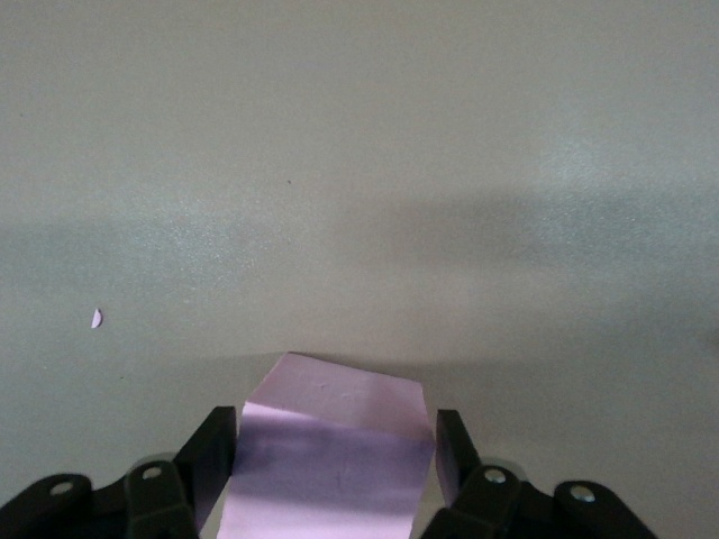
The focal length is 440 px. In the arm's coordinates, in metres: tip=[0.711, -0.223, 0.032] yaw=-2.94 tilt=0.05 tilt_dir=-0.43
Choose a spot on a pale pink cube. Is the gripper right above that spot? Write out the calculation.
Pale pink cube: at (330, 462)
Where the gripper would land: (335, 438)
Gap right in the picture ≈ 0.000 m
Gap up in the picture ≈ 0.000 m
Picture right, in the arm's axes = (cos(yaw), sin(yaw)) = (cos(-2.94), sin(-2.94)) = (-0.980, -0.200)
Picture up, in the arm's axes = (-sin(yaw), cos(yaw)) = (0.200, -0.980)
Move = gap right * picture right + gap up * picture up = 0.000 * (-0.980, -0.200) + 0.000 * (0.200, -0.980) = (0.000, 0.000) m
Goal = tip + move = (0.711, -0.223) + (0.000, 0.000) = (0.711, -0.223) m
Distance to move = sqrt(0.000^2 + 0.000^2) = 0.000 m
Lined up (within 0.02 m)? 0.000 < 0.02, so yes
